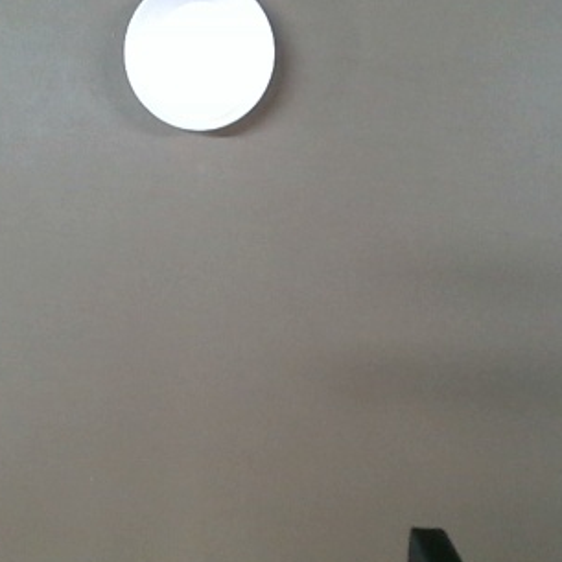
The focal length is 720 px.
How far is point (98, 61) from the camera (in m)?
0.615
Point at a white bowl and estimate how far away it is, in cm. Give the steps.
Pixel: (198, 46)
Opposite edges: (124, 52), (273, 52)
Size in the image = 273 − 124 = 149 px
Physical size ≈ 12.3 cm
Depth = focal length × physical size ÷ size in the image = 720 × 12.3 ÷ 149 = 59.4 cm
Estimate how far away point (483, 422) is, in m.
0.653
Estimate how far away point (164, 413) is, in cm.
66.9
